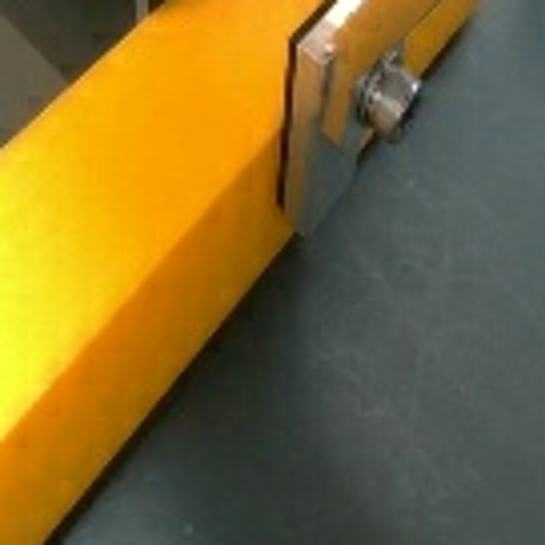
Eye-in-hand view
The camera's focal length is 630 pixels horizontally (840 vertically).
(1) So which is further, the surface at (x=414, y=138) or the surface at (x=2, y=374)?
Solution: The surface at (x=414, y=138), it's more distant.
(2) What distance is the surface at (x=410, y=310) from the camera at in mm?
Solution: Maybe 163mm.
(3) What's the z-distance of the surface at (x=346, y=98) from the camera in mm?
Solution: Roughly 109mm.
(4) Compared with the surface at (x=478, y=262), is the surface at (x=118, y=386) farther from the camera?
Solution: No
